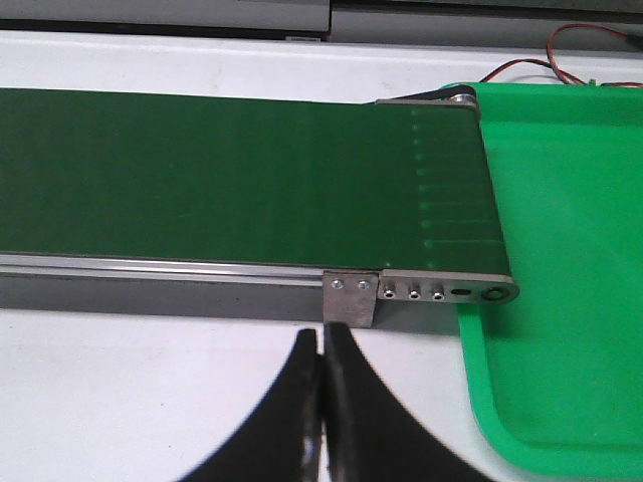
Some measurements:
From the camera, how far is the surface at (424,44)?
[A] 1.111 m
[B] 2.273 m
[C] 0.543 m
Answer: [C] 0.543 m
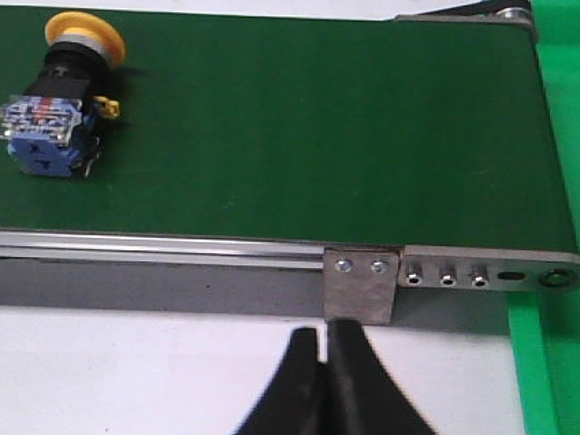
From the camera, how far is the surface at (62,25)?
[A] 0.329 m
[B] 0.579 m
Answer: [A] 0.329 m
